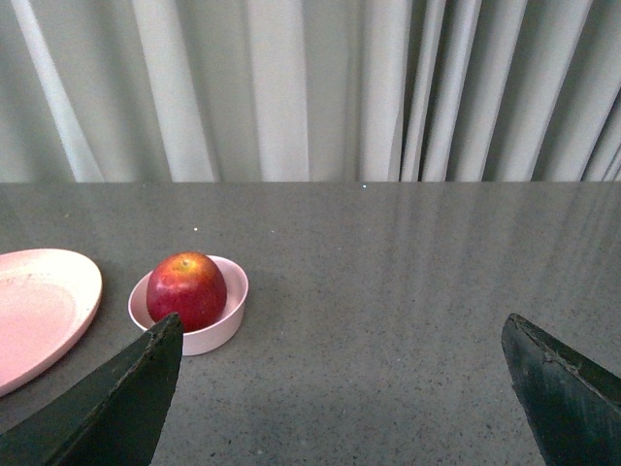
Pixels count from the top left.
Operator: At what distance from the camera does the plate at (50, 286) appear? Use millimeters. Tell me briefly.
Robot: The plate at (50, 286) sits 460 millimeters from the camera.
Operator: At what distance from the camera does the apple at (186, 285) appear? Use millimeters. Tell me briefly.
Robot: The apple at (186, 285) sits 364 millimeters from the camera.
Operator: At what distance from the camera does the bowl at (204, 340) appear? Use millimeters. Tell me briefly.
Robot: The bowl at (204, 340) sits 367 millimeters from the camera.
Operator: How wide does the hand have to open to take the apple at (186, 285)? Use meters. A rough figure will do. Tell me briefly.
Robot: The estimated width of the apple at (186, 285) is 0.08 meters.
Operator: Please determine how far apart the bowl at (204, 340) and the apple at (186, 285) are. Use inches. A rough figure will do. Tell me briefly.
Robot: Going straight from the bowl at (204, 340) to the apple at (186, 285) covers 2 inches.
